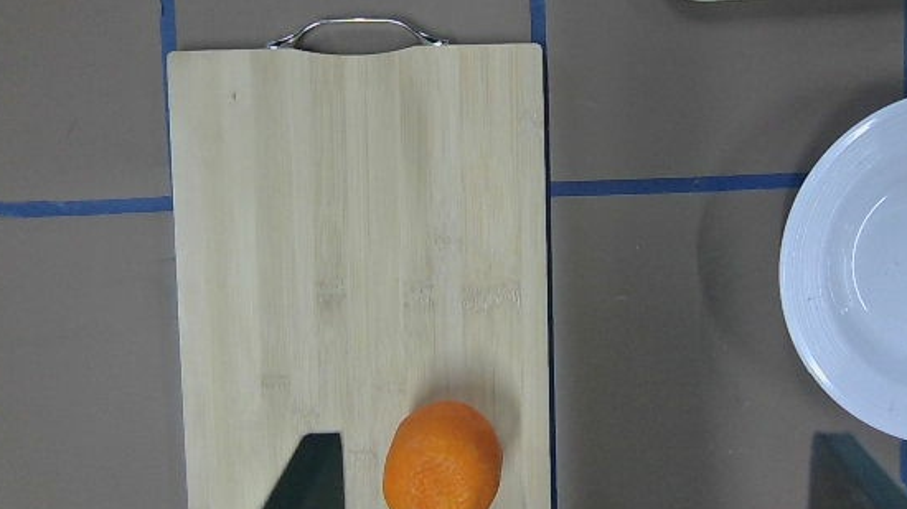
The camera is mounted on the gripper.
### Counting everything to the gripper's right as seen by the camera, is the orange located at column 444, row 455 one of the things counted? Answer in JSON.
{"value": "no"}

### If the next step is backing off from the orange located at column 444, row 455, which way, left or right in the camera image, should the gripper head? Answer in JSON.
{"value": "right"}

